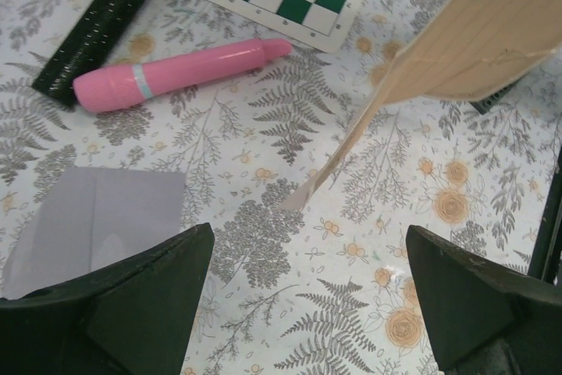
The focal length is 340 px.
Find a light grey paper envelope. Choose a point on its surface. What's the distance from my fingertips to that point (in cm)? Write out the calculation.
Where the fingertips would meet: at (306, 233), depth ≈ 14.9 cm
Light grey paper envelope: at (108, 214), depth ≈ 35.5 cm
Ahead = object depth - fingertip depth = 35.5 - 14.9 = 20.6 cm
Right of the fingertips ≈ -21.4 cm
Down from the fingertips ≈ 0.6 cm
Distance = √(ahead² + right² + down²) = √(20.6² + (-21.4)² + 0.6²) = 29.7 cm
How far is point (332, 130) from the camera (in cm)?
39.8
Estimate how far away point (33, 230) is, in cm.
34.5
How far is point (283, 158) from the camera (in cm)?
38.5
